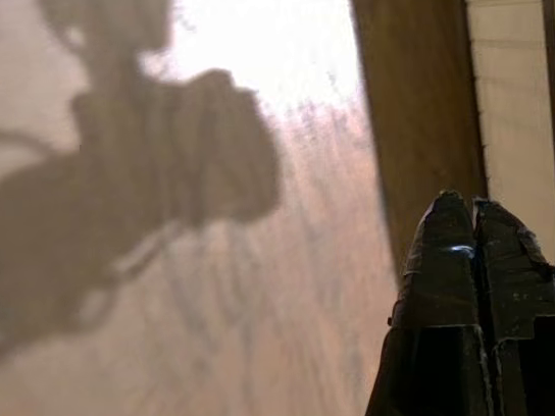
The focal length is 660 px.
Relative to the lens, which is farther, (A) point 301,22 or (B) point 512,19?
(A) point 301,22

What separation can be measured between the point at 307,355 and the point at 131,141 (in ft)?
0.708

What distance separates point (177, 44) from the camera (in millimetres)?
488

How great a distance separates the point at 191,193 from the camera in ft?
1.676

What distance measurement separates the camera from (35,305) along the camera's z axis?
1.707ft

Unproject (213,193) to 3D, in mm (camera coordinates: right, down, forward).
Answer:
(-45, -10, 512)

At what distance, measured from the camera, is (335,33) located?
48.9cm

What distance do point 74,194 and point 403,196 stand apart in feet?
0.794

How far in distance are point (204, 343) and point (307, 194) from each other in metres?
0.145

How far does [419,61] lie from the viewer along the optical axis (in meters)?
0.495

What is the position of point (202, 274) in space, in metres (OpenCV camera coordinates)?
(-0.055, 0.052, 0.524)

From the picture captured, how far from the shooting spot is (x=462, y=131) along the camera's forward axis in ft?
1.666

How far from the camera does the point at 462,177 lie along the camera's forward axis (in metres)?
0.515

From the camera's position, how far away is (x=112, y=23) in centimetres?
48.4

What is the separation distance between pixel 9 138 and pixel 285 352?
254 mm

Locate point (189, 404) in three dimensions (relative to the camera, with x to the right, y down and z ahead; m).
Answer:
(-0.070, 0.161, 0.547)

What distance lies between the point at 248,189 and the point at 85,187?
114 millimetres

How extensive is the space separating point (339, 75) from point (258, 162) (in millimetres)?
88

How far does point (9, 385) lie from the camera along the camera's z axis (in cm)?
53.2

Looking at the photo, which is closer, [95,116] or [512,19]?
[512,19]
